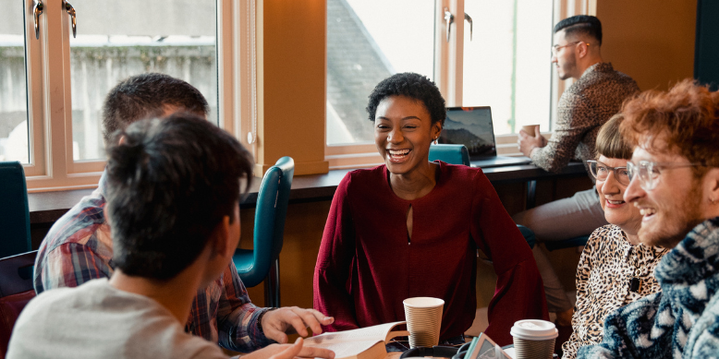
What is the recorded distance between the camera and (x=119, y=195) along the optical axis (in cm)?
86

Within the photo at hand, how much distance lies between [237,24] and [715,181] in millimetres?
2543

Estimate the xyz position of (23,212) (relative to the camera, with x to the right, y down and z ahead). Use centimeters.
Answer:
(-105, 10, 232)

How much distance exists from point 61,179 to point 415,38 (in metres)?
1.91

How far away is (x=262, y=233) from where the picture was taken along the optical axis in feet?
8.35

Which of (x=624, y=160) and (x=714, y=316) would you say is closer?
(x=714, y=316)

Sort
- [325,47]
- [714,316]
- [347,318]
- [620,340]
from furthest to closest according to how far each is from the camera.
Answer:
[325,47] → [347,318] → [620,340] → [714,316]

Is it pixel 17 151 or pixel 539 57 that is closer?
pixel 17 151

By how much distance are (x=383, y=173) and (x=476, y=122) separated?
5.30 feet

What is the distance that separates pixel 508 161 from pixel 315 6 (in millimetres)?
1239

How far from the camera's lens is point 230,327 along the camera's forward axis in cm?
163

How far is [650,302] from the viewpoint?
3.99 feet

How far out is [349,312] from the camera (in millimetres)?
2115

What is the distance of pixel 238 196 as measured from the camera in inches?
37.0

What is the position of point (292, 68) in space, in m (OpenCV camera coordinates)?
(-0.30, -0.50, 3.30)

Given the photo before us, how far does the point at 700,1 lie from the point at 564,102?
6.30 feet

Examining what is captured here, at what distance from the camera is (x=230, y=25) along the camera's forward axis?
3.30m

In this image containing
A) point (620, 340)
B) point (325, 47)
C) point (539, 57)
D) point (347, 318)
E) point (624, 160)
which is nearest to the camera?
point (620, 340)

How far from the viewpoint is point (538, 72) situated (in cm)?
439

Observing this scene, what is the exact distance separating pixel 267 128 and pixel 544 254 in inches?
59.4

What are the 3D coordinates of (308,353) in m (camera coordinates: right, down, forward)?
(-0.09, 0.31, 1.32)

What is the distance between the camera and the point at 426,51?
3.94 meters
